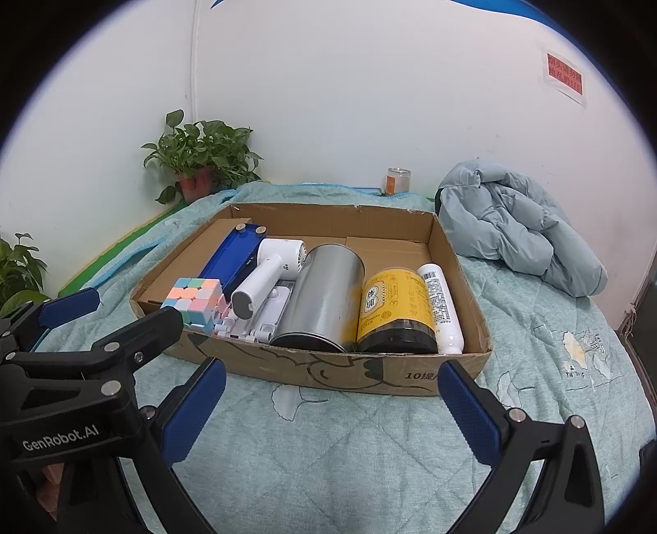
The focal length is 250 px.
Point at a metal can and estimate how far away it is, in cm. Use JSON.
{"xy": [324, 294], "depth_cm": 26.4}
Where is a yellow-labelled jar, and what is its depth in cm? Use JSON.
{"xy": [393, 308], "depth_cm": 23.9}
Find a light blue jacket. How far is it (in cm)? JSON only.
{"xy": [517, 229], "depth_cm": 41.7}
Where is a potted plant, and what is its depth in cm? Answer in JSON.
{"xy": [201, 156], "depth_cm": 67.6}
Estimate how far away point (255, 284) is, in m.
0.25
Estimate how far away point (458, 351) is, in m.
0.25
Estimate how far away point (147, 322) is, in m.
0.09
